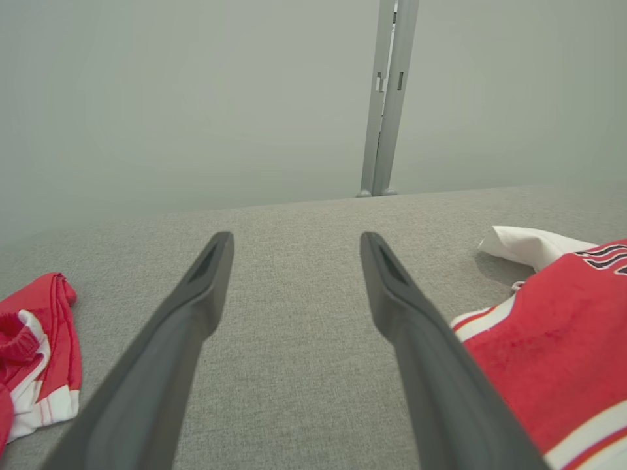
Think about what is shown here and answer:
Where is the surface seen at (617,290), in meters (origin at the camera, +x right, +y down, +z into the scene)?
(0.191, 0.035, 0.213)

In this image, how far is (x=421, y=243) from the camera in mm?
343

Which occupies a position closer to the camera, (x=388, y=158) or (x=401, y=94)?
(x=401, y=94)

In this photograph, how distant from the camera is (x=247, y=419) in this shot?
0.611 ft

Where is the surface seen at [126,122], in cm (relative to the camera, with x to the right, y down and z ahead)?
(-36.0, -21.8, 57.2)

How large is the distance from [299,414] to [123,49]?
24.74 inches

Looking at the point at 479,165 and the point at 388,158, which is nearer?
the point at 388,158

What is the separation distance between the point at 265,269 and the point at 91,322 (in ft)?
0.491

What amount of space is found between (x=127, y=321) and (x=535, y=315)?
28.2cm

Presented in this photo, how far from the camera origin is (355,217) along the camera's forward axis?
39.5 cm

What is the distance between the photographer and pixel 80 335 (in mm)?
228

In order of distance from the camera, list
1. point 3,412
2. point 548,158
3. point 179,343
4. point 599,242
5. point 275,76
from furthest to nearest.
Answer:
1. point 548,158
2. point 275,76
3. point 599,242
4. point 3,412
5. point 179,343

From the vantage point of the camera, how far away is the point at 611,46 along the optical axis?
711 mm

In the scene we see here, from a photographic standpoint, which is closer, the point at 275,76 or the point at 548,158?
the point at 275,76

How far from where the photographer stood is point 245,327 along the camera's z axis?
0.240 meters

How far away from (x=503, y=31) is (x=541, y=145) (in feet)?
0.981

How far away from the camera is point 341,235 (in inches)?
13.95

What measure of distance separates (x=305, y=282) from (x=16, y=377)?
217 millimetres

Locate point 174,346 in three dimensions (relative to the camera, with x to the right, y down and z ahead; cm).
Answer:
(-2.9, 2.4, 6.5)

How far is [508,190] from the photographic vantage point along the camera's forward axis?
1.616ft

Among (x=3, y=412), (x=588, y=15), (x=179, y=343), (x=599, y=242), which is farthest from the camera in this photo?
(x=588, y=15)

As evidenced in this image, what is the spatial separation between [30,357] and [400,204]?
1.336 ft

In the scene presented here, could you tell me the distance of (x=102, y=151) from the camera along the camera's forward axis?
0.588 m
